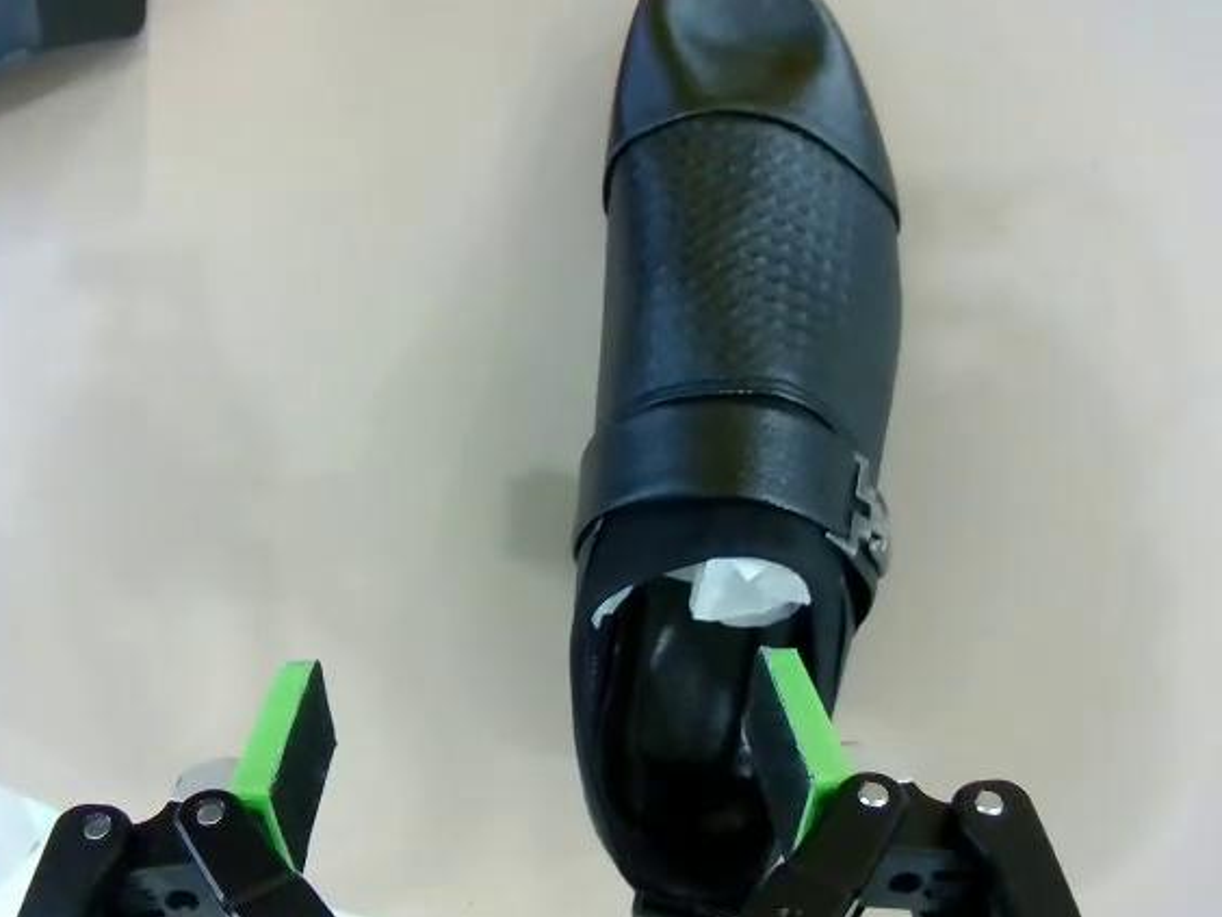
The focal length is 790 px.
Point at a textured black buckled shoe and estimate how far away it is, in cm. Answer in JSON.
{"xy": [752, 265], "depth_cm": 17.4}
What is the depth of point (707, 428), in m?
0.162
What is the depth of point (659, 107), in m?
0.194
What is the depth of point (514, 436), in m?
0.263
